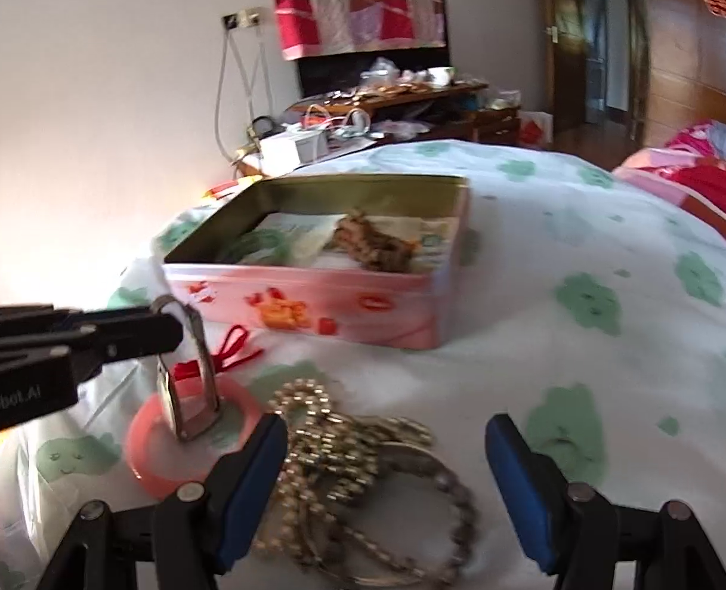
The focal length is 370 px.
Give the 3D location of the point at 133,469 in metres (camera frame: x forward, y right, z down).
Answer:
(0.142, -0.118, 0.085)

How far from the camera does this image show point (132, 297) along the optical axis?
0.862 feet

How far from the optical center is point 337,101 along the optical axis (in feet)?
4.33

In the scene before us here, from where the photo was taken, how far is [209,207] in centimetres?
40.5

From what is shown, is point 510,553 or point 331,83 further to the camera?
point 331,83

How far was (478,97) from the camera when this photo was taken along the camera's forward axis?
5.182 feet

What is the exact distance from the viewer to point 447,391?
0.17 meters

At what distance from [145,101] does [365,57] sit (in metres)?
0.95

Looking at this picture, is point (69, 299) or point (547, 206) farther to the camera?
point (69, 299)

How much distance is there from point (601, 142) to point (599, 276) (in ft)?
11.45

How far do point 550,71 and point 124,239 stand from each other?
10.382 ft

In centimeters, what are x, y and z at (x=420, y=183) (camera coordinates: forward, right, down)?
(29.0, 4.7, -9.3)

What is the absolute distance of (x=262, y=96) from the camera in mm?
1355

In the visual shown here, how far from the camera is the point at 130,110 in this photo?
1067mm

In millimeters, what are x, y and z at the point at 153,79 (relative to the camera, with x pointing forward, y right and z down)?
(1064, -816, -850)

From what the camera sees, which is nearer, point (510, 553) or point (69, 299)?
point (510, 553)

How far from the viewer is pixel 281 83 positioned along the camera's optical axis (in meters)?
1.37

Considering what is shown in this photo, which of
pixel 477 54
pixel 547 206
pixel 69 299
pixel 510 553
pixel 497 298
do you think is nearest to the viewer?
pixel 510 553

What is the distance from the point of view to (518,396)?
0.525ft

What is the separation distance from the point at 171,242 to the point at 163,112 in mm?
1219

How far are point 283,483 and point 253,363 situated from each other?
0.09 m

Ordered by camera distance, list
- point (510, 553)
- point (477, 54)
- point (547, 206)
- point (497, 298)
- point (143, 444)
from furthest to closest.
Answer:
point (477, 54) > point (547, 206) > point (497, 298) > point (143, 444) > point (510, 553)

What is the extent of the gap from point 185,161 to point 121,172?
10.92 inches
